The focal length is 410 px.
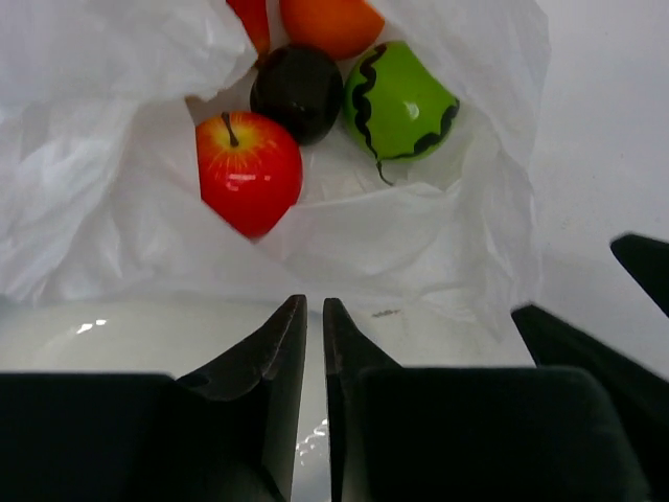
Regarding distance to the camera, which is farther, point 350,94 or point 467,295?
point 467,295

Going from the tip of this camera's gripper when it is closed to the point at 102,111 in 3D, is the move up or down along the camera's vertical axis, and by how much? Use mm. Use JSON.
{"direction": "up", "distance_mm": 73}

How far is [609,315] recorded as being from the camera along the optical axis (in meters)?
0.432

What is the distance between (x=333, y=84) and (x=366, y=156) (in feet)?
0.251

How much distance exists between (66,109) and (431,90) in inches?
8.05

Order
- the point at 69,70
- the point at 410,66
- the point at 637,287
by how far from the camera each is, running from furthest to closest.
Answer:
the point at 637,287 > the point at 410,66 > the point at 69,70

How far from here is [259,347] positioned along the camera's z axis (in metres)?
0.094

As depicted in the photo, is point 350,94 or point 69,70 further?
point 350,94

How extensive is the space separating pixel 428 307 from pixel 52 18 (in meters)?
0.323

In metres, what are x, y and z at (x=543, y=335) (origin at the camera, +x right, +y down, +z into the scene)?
(0.093, 0.034, 0.177)

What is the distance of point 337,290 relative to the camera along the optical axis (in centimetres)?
32.2

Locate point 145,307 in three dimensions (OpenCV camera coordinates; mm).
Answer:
(-134, 36, 295)

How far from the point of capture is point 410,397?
0.032m

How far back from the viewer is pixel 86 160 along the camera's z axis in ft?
0.517

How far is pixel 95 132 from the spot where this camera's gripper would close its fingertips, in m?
0.107

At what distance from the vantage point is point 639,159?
16.65 inches

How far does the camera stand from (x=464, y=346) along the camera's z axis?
385 mm

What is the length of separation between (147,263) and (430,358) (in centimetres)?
27.4

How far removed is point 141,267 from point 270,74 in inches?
6.01

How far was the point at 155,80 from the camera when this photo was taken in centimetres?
16.1

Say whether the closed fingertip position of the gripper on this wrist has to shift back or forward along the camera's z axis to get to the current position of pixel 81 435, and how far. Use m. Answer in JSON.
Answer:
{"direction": "back", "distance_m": 0.119}

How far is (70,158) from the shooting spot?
15.6cm

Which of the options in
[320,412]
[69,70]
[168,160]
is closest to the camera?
[69,70]

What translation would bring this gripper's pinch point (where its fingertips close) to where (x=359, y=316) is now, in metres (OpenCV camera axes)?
(0.030, 0.034, 0.203)

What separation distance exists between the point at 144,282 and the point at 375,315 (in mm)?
214

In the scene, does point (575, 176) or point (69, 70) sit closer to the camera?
point (69, 70)

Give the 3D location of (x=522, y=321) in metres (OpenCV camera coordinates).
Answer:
(0.088, 0.029, 0.186)
